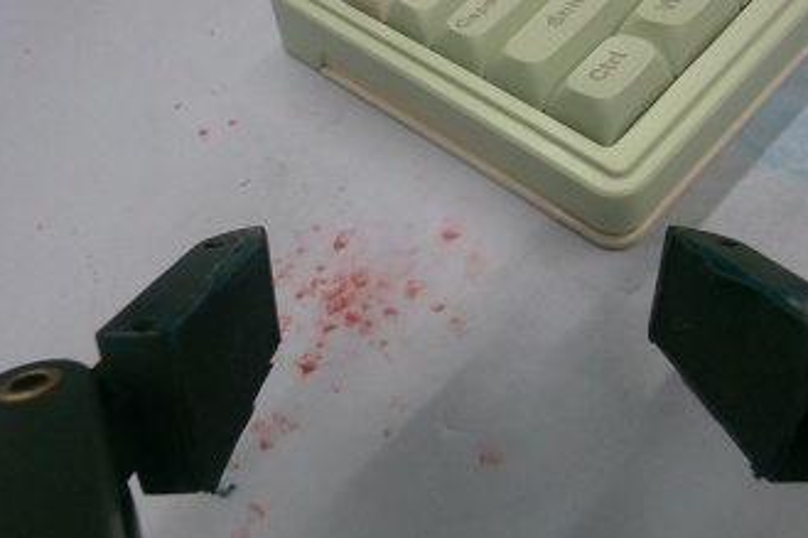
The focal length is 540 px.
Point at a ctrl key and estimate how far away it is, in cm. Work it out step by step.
Position in the image: (620, 79)
Opposite edges: (574, 126), (654, 46)
Size in pixels = sqrt((654 - 574)**2 + (126 - 46)**2) = 113 px
Physical size ~ 2.3 cm
Distance = focal length * physical size / size in pixels = 540 * 2.3 / 113 = 11.0 cm
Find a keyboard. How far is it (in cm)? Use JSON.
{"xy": [588, 94], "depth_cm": 11.1}
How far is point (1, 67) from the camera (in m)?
0.261
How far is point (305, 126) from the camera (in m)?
0.177
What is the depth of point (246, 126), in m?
0.186
